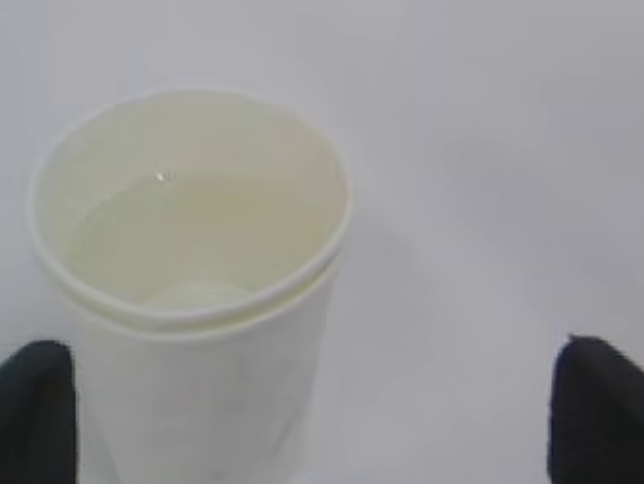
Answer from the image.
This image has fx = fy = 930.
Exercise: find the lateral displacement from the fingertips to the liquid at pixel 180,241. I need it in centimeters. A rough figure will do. left: 3 centimeters
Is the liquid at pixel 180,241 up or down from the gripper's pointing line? down
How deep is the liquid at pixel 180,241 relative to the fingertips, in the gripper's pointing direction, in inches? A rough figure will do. around 5 inches
